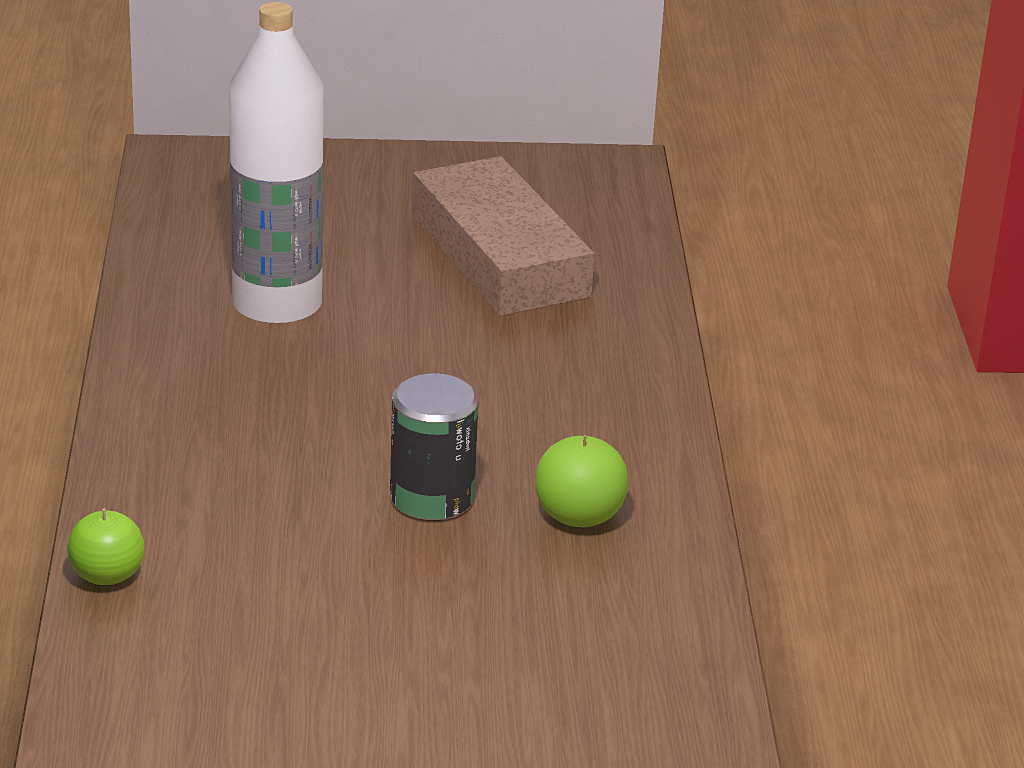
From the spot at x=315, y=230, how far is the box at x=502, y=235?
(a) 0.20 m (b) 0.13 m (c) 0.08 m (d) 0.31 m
a
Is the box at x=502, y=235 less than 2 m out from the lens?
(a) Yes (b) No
b
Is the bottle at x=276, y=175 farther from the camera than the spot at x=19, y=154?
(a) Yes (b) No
b
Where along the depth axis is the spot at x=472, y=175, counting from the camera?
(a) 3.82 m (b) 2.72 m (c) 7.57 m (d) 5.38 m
b
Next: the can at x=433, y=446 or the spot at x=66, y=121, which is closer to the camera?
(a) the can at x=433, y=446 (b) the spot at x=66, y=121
a
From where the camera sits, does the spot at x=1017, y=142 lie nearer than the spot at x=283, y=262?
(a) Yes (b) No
b
